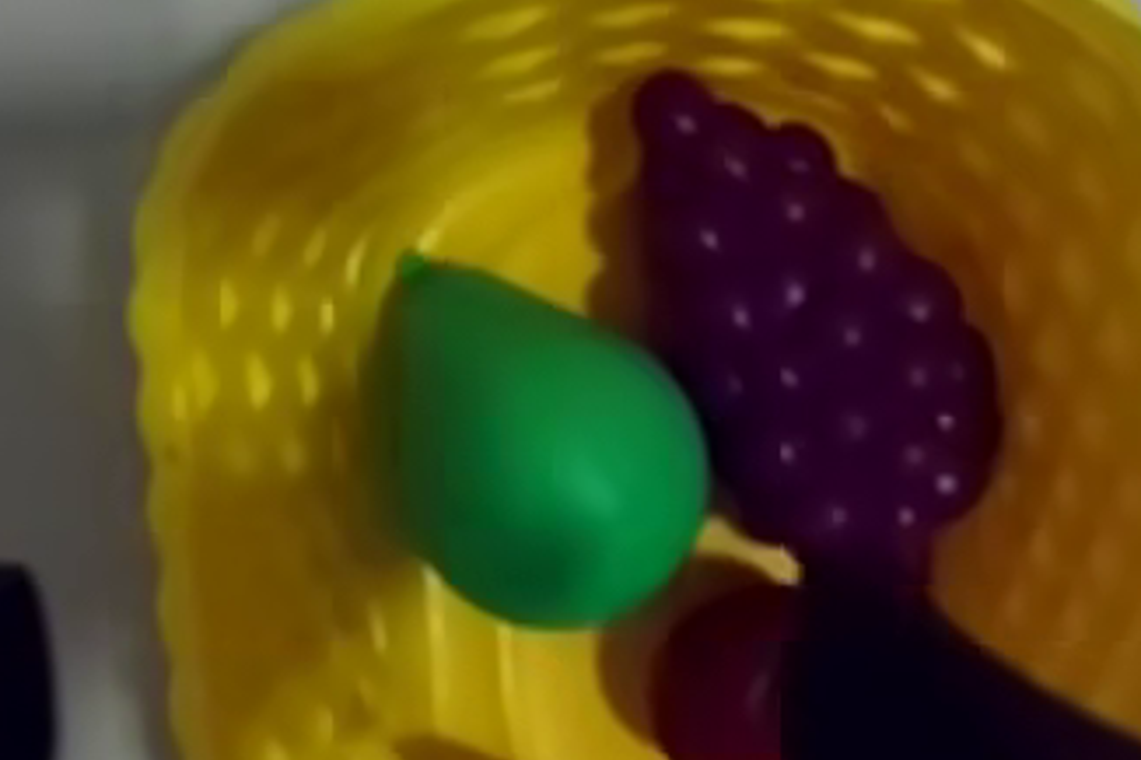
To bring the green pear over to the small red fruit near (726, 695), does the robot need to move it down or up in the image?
down
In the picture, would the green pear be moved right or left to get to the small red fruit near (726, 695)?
right
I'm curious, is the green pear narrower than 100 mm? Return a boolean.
true
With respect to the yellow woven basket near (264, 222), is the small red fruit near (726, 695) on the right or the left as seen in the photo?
right
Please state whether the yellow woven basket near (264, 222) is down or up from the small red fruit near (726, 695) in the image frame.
up
